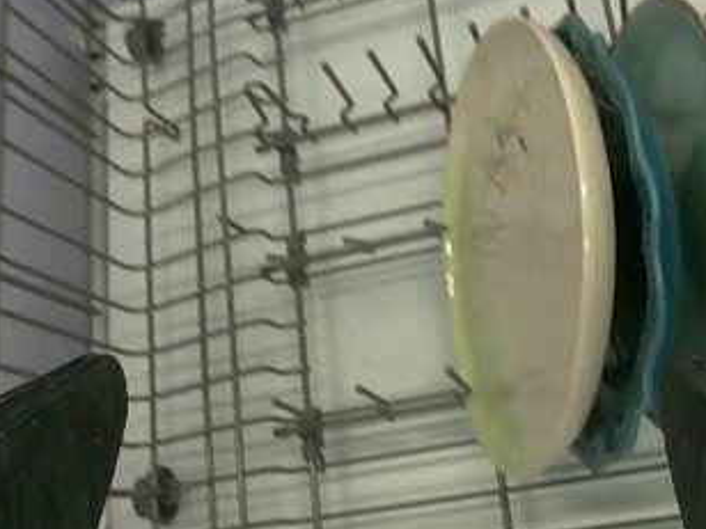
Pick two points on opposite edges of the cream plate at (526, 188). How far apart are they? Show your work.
True size ≈ 19.0 cm
Edges: (529, 21), (529, 472)
Apparent size = 472 − 21 = 451 px
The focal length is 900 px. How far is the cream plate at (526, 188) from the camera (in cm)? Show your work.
Depth = focal length × true size / apparent size = 900 × 19.0 / 451 = 37.9 cm
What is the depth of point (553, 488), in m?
0.502
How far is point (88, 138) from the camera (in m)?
0.615
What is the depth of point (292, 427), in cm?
52.6
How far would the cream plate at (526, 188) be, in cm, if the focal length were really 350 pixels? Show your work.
Depth = focal length × true size / apparent size = 350 × 19.0 / 451 = 14.7 cm
